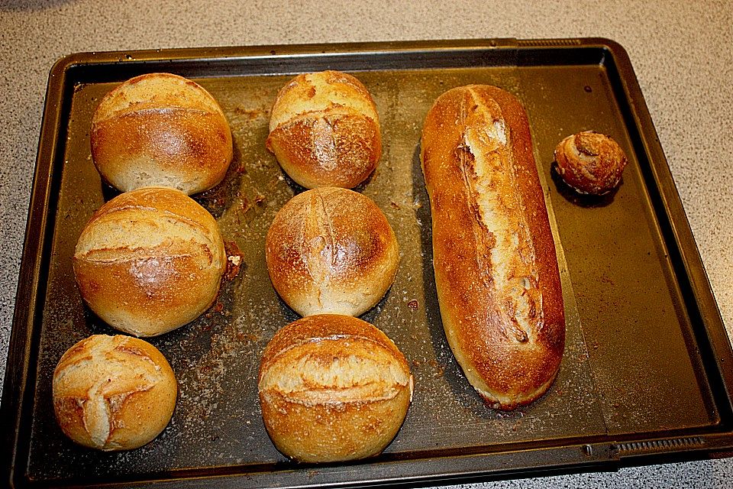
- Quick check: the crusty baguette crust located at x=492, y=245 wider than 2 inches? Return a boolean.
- true
